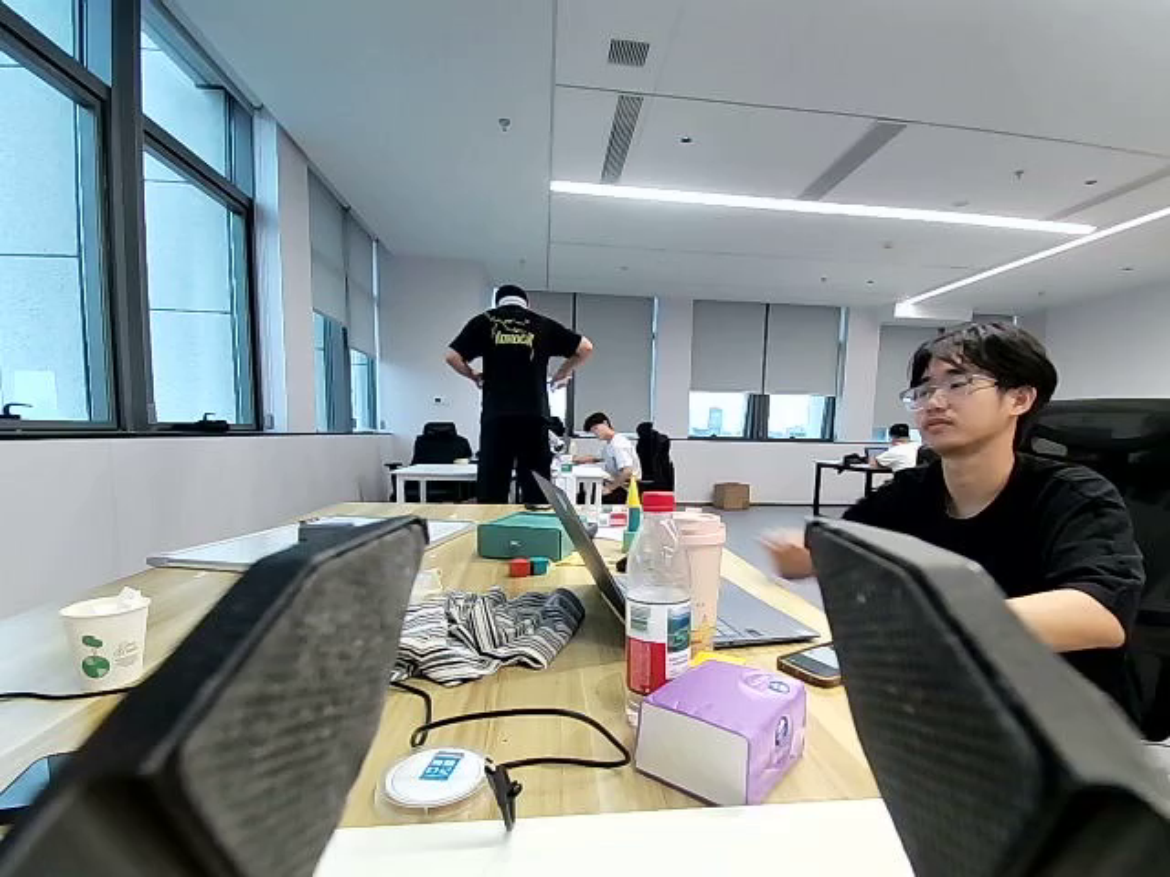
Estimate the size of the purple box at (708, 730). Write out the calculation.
True size ≈ 13.0 cm
Endpoints: (640, 716), (801, 749)
Size in the image = sqrt((801 - 640)^2 + (749 - 716)^2) = 164 px
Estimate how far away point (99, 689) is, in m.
0.508
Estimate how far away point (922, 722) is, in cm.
6.4
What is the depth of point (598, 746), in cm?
45.0
